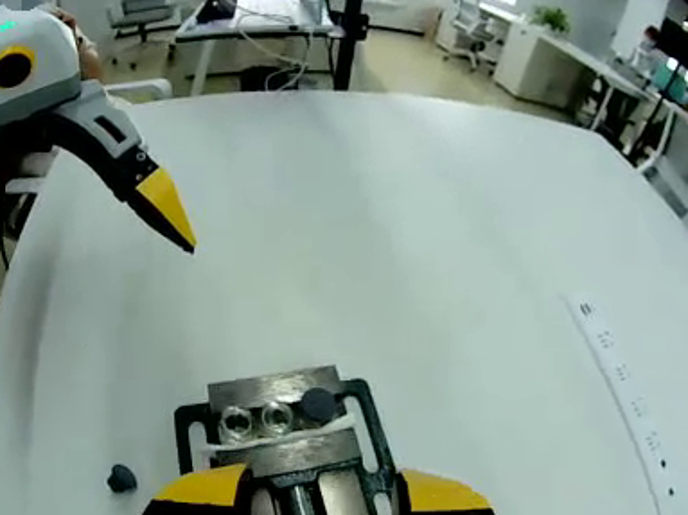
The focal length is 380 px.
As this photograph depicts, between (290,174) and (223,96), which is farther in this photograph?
(223,96)

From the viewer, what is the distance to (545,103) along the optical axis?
3.173 metres

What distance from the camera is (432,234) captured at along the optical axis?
39.9 cm

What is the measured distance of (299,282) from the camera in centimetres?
32.5

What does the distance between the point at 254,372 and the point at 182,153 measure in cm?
30.7

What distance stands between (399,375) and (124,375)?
209 millimetres

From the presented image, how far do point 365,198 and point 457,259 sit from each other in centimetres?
12.1

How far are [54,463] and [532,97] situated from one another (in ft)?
12.790

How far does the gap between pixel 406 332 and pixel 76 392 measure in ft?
0.877

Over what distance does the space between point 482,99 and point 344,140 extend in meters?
2.831

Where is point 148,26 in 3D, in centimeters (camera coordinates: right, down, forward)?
(-194.8, -248.2, 305.4)

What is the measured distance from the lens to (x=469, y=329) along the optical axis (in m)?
0.323

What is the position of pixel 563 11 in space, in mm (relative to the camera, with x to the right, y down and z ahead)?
(2186, -2445, 2702)

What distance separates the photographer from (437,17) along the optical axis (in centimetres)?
374.4

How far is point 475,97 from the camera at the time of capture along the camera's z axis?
9.239 feet

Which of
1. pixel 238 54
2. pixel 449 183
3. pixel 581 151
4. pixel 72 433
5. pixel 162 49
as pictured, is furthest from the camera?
pixel 162 49

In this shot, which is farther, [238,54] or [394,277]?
[238,54]

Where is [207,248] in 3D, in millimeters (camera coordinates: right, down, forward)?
(-125, -9, 335)

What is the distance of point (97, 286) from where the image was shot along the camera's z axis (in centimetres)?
28.4

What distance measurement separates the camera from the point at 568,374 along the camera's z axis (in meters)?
0.306

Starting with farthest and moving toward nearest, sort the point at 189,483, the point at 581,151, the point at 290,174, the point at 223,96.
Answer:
the point at 581,151 > the point at 223,96 > the point at 290,174 > the point at 189,483

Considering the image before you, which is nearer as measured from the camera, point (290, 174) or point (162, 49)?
point (290, 174)

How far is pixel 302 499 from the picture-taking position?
0.175 metres
